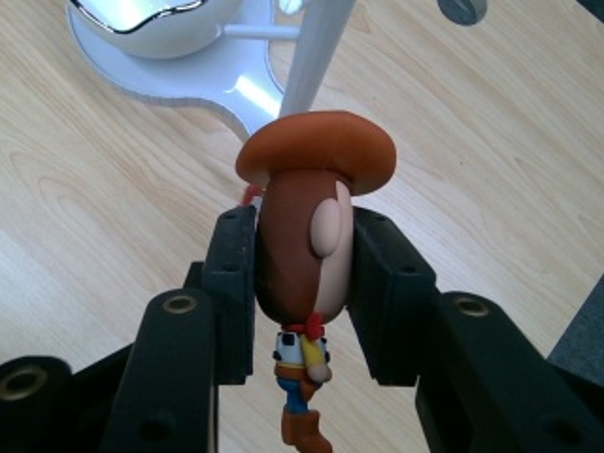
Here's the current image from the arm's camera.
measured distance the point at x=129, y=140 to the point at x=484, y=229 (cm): 30.5
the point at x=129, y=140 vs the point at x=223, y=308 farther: point at x=129, y=140
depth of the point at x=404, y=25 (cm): 37.8
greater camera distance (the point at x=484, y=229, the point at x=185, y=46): point at x=484, y=229
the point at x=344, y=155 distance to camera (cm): 9.5
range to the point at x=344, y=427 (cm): 31.5
